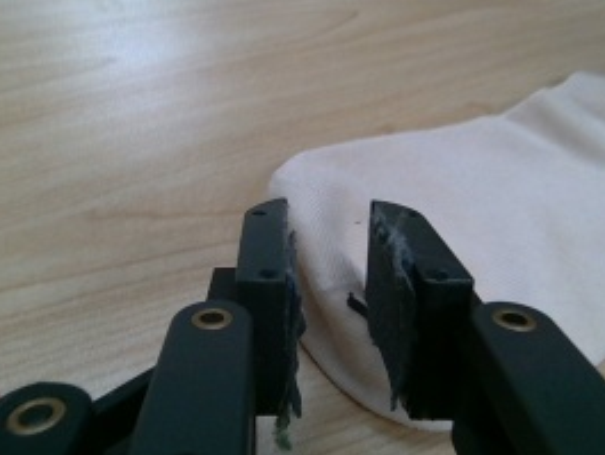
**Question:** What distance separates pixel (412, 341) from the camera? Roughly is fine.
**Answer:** 8 centimetres

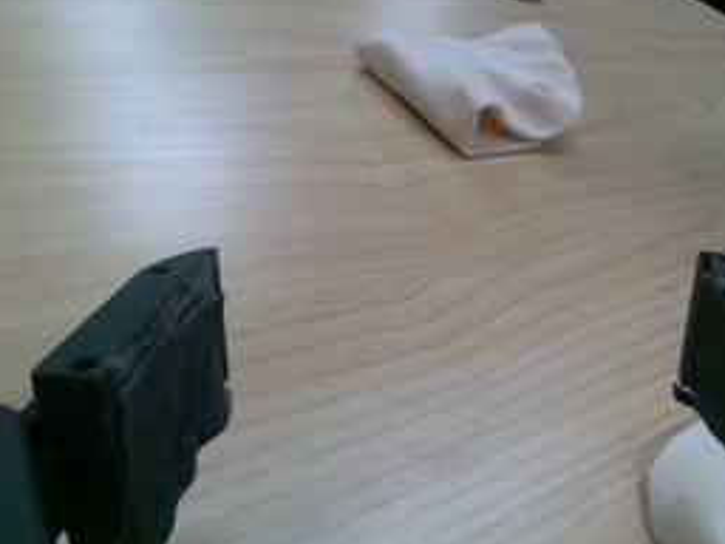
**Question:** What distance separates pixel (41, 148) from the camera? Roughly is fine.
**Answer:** 20 centimetres

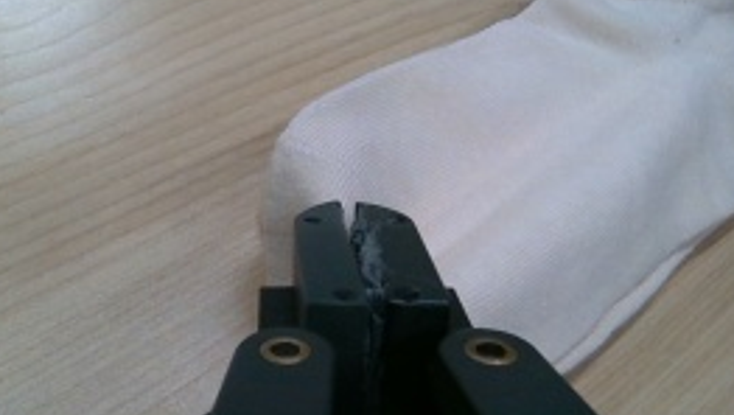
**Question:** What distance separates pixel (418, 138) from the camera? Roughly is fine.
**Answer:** 14 centimetres

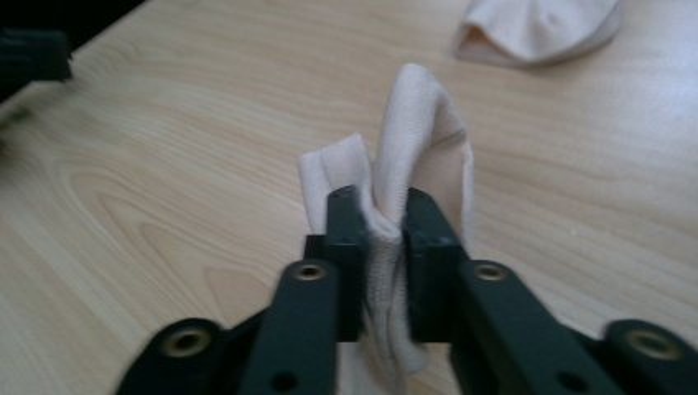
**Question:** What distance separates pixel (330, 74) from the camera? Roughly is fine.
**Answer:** 25 centimetres

